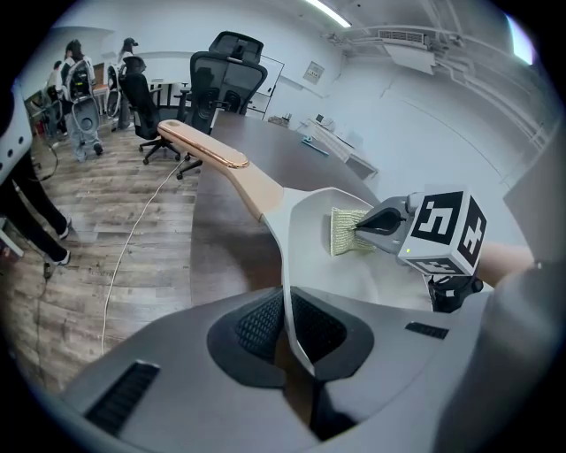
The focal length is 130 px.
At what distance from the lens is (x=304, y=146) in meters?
0.664

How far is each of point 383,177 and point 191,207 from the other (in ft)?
9.884

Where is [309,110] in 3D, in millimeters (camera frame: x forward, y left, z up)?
(3595, -830, 3742)

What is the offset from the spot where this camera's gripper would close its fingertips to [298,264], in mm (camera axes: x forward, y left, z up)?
(80, -13, -6)

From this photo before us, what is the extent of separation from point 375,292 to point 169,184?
1.656m

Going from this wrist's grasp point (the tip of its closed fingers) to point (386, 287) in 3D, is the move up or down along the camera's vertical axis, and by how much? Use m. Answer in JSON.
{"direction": "down", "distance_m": 0.071}

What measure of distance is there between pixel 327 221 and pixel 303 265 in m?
0.090

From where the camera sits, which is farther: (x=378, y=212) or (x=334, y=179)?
(x=334, y=179)

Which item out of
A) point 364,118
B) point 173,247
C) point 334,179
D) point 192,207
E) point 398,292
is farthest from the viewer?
point 364,118

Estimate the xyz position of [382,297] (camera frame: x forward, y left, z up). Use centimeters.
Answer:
(20.5, -19.1, -14.5)

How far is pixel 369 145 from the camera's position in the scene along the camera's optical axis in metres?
2.334

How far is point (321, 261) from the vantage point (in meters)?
0.216

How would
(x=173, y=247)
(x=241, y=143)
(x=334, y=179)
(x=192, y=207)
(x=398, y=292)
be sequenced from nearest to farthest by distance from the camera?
1. (x=398, y=292)
2. (x=241, y=143)
3. (x=334, y=179)
4. (x=173, y=247)
5. (x=192, y=207)

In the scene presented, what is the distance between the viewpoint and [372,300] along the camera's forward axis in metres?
0.204

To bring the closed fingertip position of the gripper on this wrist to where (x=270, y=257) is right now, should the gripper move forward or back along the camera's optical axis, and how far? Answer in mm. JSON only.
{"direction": "forward", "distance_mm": 84}

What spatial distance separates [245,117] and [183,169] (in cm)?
95.1

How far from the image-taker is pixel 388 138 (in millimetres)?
1980

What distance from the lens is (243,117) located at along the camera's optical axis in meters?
0.657

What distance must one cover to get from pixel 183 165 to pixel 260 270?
175.5 cm

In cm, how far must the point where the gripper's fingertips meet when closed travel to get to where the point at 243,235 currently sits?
11.8

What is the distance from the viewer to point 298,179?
1.269ft

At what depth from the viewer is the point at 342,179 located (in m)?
0.559

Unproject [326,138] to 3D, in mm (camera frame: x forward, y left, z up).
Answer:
(2120, -774, 1537)

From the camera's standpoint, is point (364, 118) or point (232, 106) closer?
point (232, 106)

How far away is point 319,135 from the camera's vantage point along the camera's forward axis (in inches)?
89.33

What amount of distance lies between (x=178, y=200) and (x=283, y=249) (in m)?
1.327
